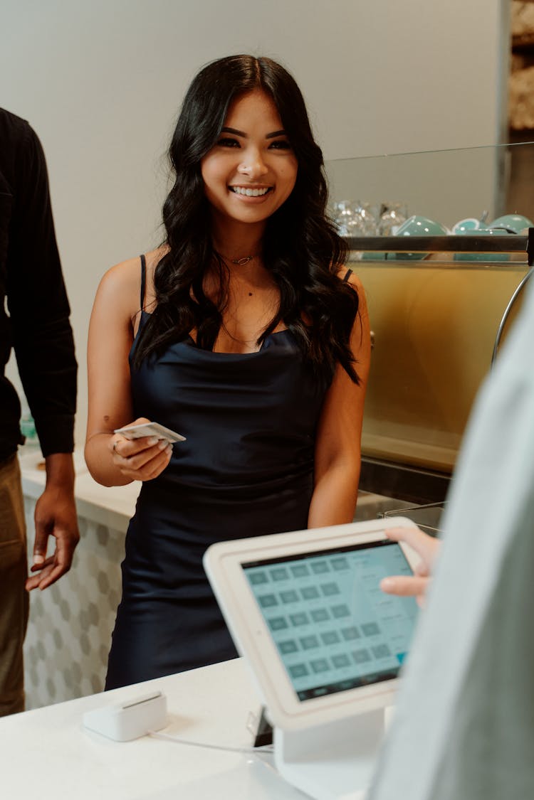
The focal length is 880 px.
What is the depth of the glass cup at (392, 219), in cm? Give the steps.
Edge pixels: (392, 203), (392, 236)
Actual size ≈ 7.3 cm
Size in the image = 236 - 203 = 33 px
Distance from the camera = focal length × actual size / size in the image = 880 × 7.3 / 33 = 194.7 cm
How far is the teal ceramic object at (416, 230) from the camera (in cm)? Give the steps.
Edge pixels: (392, 234), (446, 234)
Actual size ≈ 11.4 cm
Size in the image = 446 - 392 = 54 px
Distance from the camera = focal length × actual size / size in the image = 880 × 11.4 / 54 = 185.8 cm
